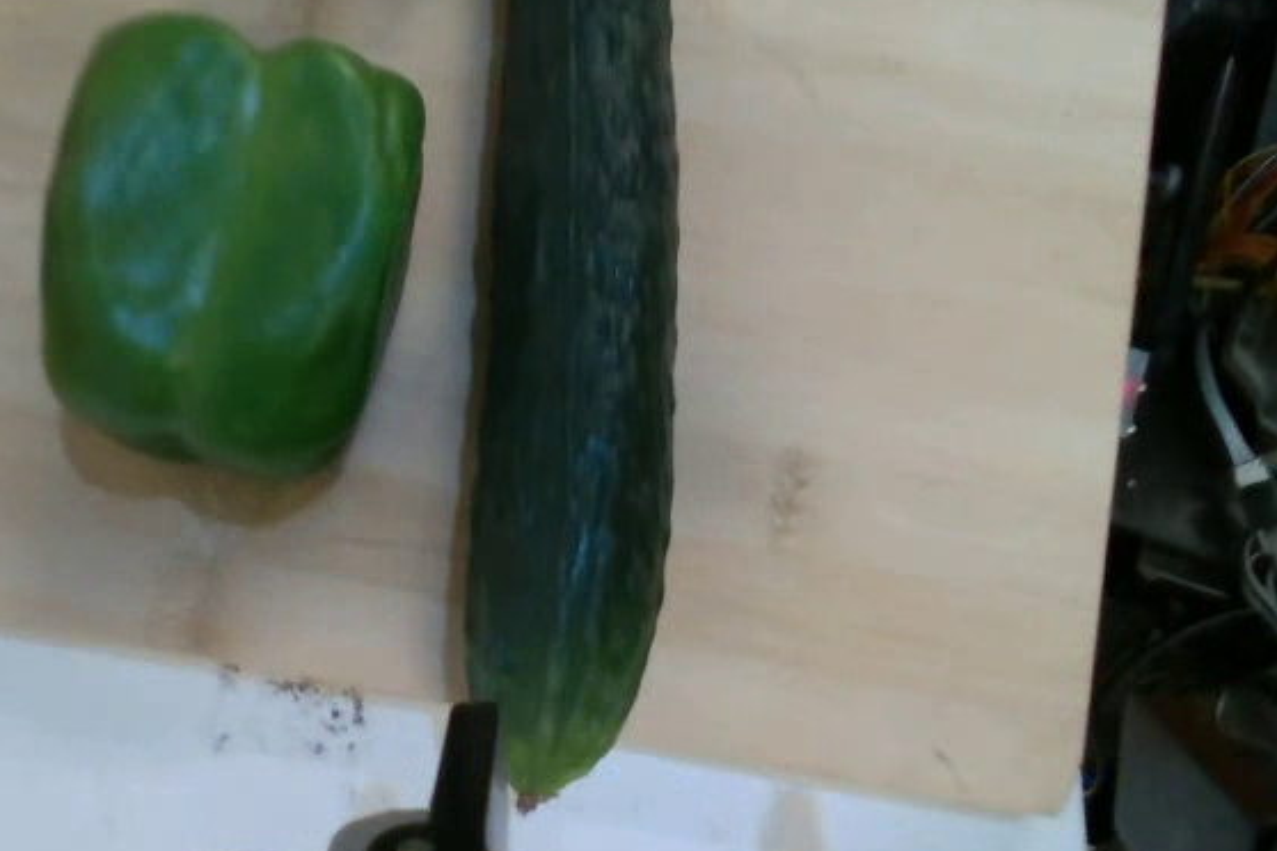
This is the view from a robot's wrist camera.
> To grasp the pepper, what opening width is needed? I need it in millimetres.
63 millimeters
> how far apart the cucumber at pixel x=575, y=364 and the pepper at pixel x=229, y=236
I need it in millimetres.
Approximately 64 millimeters.
